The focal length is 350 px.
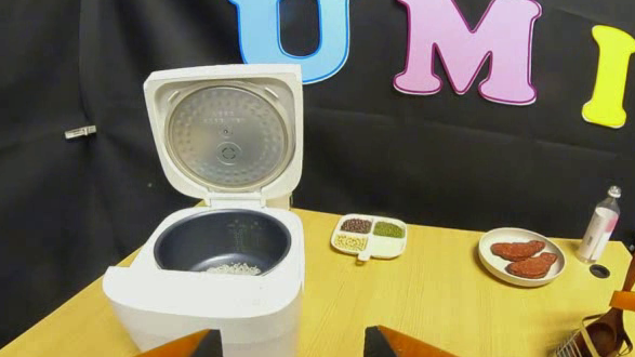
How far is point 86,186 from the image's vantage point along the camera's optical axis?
0.926m

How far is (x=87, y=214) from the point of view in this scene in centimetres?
94.0

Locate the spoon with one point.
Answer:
[617, 315]

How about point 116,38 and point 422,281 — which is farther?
point 116,38

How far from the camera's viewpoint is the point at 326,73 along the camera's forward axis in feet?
2.576

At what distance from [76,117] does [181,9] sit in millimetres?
492

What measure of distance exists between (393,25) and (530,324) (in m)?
0.742

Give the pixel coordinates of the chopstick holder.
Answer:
(583, 353)

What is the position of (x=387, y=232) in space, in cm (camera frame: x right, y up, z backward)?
(15.9, -13.5, -75.4)

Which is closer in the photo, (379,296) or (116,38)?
(379,296)

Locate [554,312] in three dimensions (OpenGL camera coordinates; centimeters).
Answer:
(44.0, -27.3, -47.6)

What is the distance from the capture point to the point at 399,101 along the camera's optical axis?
2.548 ft

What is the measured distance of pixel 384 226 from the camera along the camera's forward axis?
30.69 inches

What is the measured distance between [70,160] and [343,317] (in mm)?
925

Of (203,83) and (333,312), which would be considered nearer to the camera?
(203,83)

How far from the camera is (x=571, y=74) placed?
647mm

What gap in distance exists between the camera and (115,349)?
0.391m

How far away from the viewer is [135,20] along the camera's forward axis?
0.793 metres

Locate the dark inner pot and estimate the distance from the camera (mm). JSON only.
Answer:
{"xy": [223, 247], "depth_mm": 568}

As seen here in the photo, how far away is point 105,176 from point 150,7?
61.6cm
